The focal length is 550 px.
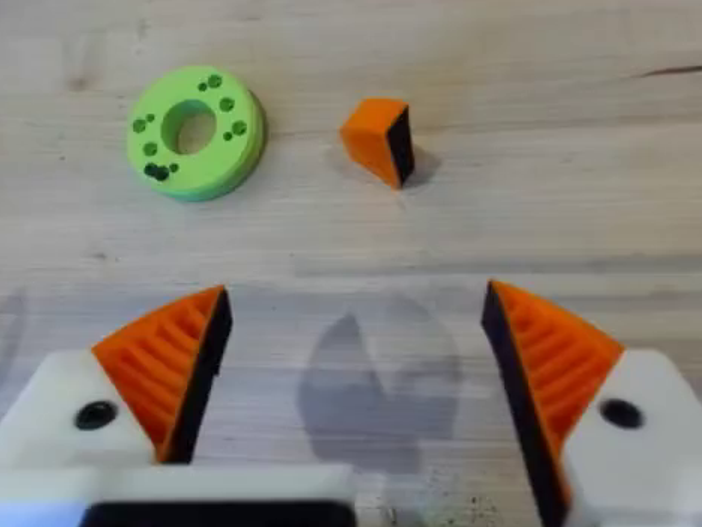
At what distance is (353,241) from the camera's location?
0.341 m

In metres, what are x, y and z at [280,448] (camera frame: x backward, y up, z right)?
(-0.328, -0.110, -0.042)

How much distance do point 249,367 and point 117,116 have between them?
200mm

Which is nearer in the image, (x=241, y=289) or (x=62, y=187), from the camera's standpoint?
(x=241, y=289)

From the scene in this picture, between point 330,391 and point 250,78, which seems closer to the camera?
point 330,391

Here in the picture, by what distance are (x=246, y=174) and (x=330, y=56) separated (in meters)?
0.098

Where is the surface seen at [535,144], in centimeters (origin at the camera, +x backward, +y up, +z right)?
(-33.4, 7.3, 11.2)

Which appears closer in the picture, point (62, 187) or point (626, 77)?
point (626, 77)

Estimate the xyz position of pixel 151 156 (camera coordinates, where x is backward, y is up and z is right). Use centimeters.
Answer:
(-35.8, 7.0, -13.1)

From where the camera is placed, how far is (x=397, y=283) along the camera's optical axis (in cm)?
33.3

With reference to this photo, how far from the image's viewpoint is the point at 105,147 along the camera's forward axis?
379mm

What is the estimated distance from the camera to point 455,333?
0.323 meters

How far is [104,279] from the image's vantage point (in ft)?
1.192

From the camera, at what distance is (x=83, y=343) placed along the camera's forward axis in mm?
359

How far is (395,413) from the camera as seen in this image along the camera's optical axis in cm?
32.1

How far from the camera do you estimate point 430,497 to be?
0.311 m

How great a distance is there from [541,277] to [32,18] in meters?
0.409

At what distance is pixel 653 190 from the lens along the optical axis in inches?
12.55

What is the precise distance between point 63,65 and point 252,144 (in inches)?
6.73

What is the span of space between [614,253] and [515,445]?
0.123 metres

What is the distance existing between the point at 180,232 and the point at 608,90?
0.284 m
